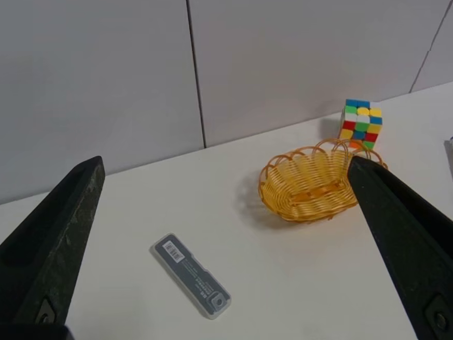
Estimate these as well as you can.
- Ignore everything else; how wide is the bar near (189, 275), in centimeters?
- roughly 3.6 cm
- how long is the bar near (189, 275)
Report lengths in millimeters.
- roughly 126 mm
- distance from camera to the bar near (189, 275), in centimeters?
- roughly 42.4 cm
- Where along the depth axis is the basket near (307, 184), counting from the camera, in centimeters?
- roughly 47.6 cm
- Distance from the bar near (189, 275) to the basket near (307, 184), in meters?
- roughly 0.209 m
